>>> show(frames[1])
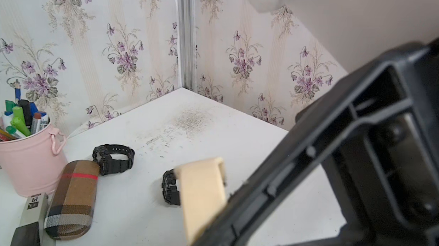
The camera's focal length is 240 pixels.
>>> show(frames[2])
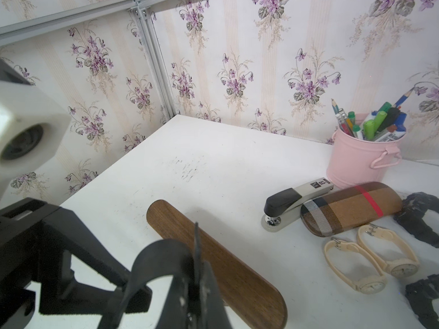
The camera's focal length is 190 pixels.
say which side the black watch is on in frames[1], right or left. left
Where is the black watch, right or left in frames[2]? right
